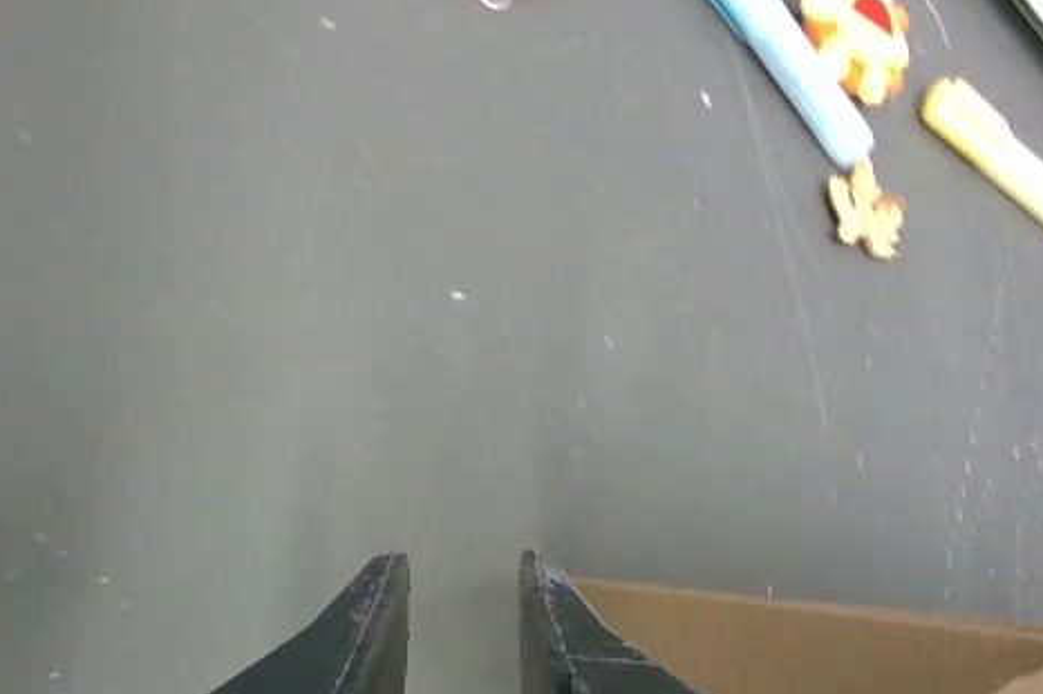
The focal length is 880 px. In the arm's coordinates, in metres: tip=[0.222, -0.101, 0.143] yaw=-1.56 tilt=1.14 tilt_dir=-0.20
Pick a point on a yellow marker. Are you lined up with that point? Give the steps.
Yellow marker: at (959, 113)
Spot straight below the gripper: (282, 611)
Error right in the image ≈ 0.317 m
Error up in the image ≈ 0.247 m
Image right, in the arm's axes = (cos(yaw), sin(yaw)) = (cos(-1.56), sin(-1.56)) = (0.011, -1.000)
Image up, in the arm's axes = (-sin(yaw), cos(yaw)) = (1.000, 0.011)
Move = error right · image right + error up · image up = 0.317 · (0.011, -1.000) + 0.247 · (1.000, 0.011) = (0.250, -0.314) m
Target = tip + move = (0.222, -0.101) + (0.250, -0.314) = (0.472, -0.415) m
Distance to move = √(0.250² + (-0.314)²) = 0.401 m
Lined up (within 0.02 m)? 0.401 ≥ 0.02, so no
